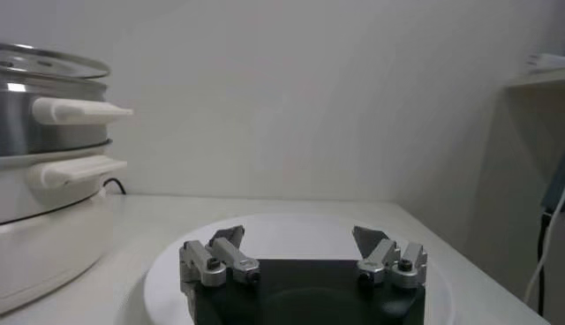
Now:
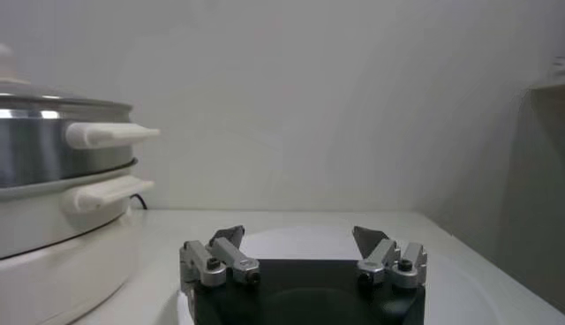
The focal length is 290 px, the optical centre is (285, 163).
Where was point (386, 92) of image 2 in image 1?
[368, 84]
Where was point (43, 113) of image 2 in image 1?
[9, 85]
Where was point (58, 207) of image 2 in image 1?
[23, 183]
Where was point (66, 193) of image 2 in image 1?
[32, 169]
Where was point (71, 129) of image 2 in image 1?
[37, 103]
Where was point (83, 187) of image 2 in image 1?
[51, 164]
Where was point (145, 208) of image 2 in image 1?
[123, 193]
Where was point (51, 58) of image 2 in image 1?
[27, 36]
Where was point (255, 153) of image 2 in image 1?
[237, 141]
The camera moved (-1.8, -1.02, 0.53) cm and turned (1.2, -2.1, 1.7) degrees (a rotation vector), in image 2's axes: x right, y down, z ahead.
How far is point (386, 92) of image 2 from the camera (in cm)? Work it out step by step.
Match in image 1: (368, 84)
Lens distortion: small
With the camera's turn undone = (368, 84) rotated by (-1.2, 2.1, -1.7) degrees = (377, 87)
Disparity in x = 377 - 386 = -9 px, too small to triangulate
Estimated depth ≈ 60.5 cm
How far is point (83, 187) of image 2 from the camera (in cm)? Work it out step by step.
Match in image 1: (51, 164)
Lens distortion: small
With the camera's turn undone = (51, 164) rotated by (-1.2, 2.1, -1.7) degrees = (68, 177)
Disparity in x = 68 - 83 = -15 px
Pixels from centre = 68 - 285 = -217 px
Depth = (focal length · move right - pixels from centre · move ahead) / disparity = (290 · (-1.8) - (-217) · 0.53) / (-15) = (-522 - (-115.01)) / (-15) = -406.99 / (-15) = 27.1 cm
